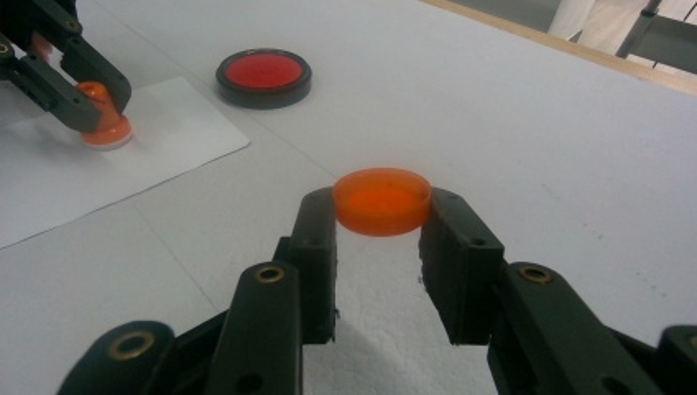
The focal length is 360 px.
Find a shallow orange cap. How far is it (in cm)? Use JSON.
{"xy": [109, 135], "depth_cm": 20.4}
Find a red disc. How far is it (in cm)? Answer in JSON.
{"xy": [262, 69], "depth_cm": 26.2}
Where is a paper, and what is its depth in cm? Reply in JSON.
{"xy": [64, 178], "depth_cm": 19.0}
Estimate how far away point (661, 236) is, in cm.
18.8
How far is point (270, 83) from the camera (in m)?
0.25
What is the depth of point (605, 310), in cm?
15.5
